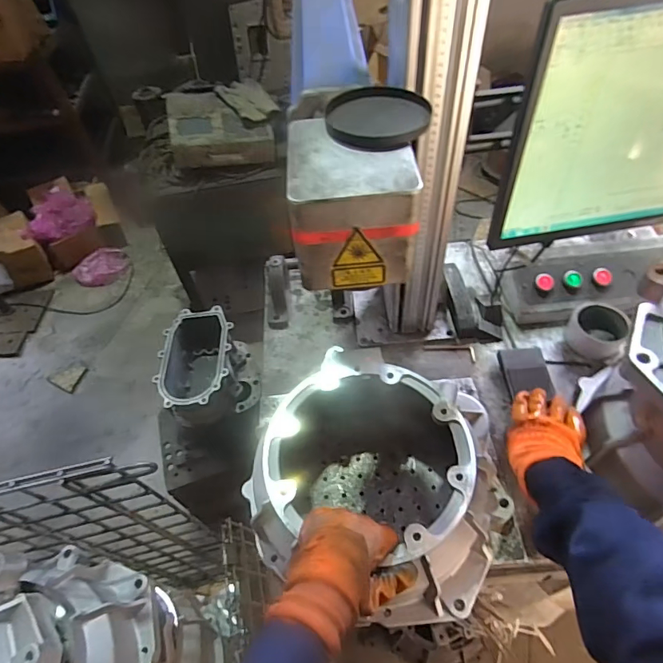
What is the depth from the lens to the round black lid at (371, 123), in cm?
37.1
